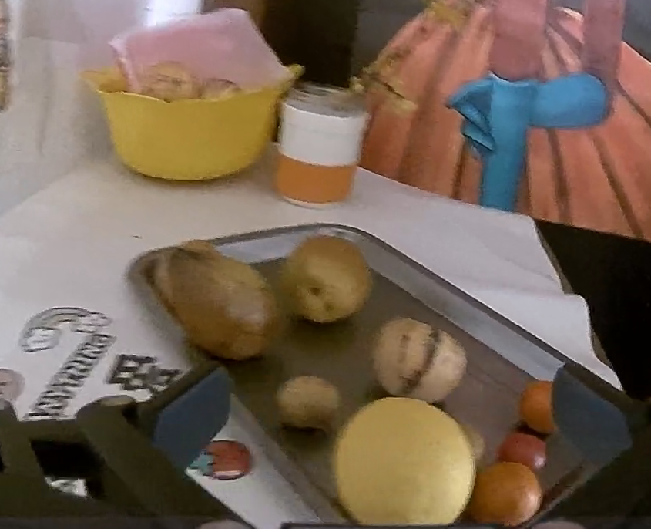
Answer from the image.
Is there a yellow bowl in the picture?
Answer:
Yes, there is.
I want to know how far the large round yellow fruit near [406, 464] is from the camera.
Answer:
8.1 inches.
In the actual world, the brown oblong fruit near [225, 310] is how far from the shallow rectangular metal tray near [487, 314]?
Answer:
7.2 inches.
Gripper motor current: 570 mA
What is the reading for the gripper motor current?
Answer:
570 mA
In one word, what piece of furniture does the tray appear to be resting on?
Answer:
Table
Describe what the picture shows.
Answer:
A robot gripper is held over a metal tray of assorted round and oblong produce-like items, with a yellow bowl and a white and orange container behind it.
how far away is the spot at [517, 372] from the camera in this shot
Answer:
13.3 inches.
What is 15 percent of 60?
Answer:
It is 9.
